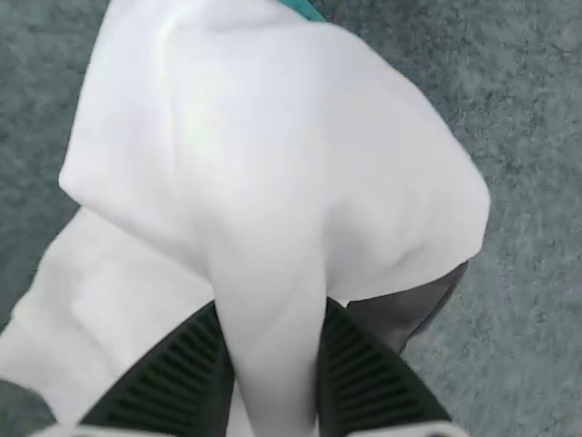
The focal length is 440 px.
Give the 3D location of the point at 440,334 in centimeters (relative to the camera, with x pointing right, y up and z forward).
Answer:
(9.5, -7.3, 27.7)

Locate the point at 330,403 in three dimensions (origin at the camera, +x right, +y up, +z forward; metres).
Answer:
(0.008, -0.037, 0.088)

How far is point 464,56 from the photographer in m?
0.253

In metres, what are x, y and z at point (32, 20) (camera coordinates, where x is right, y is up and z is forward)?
(-0.108, 0.083, 0.190)

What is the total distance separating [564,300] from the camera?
303 millimetres

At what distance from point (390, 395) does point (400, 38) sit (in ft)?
0.673

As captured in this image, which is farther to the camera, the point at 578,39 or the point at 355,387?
the point at 578,39

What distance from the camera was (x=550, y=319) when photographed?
30.1cm

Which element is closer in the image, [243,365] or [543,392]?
[243,365]

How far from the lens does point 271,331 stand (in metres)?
0.115

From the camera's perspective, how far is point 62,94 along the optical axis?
19.7cm

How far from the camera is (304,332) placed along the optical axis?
0.378 ft

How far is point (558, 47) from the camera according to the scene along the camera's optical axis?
270mm

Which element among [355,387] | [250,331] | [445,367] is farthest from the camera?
[445,367]

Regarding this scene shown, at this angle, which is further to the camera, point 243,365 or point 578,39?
point 578,39

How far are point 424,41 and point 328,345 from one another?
0.654 ft

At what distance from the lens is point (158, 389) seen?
0.088 metres

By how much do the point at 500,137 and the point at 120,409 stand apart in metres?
0.258

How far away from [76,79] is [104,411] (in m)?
0.163

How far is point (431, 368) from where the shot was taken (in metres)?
0.279

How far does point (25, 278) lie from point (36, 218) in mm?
27

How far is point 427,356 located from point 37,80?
256mm

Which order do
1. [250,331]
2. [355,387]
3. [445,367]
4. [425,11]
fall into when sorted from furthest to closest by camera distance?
[445,367] → [425,11] → [250,331] → [355,387]
